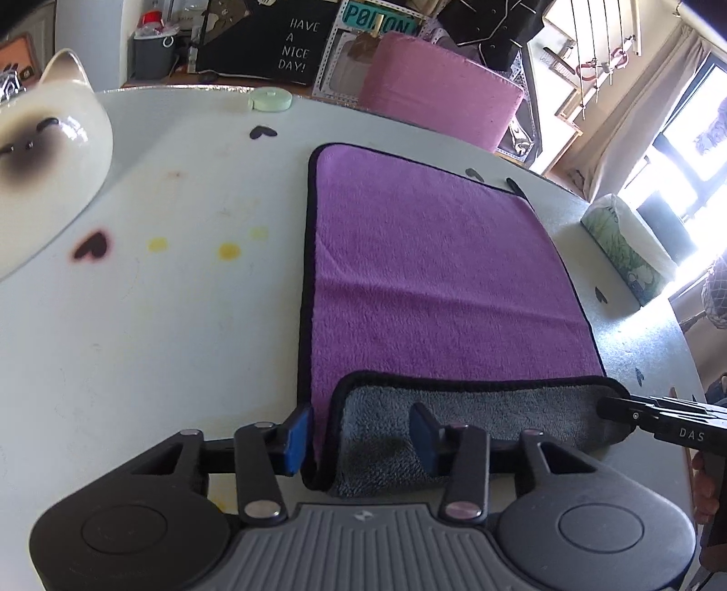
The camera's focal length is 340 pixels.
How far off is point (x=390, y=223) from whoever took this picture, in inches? 10 inches
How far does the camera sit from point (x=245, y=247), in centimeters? 21 centimeters
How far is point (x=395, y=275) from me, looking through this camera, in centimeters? 24 centimeters
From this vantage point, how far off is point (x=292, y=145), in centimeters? 29 centimeters
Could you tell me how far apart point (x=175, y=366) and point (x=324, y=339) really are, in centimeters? 9 centimeters
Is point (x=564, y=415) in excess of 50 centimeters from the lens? No
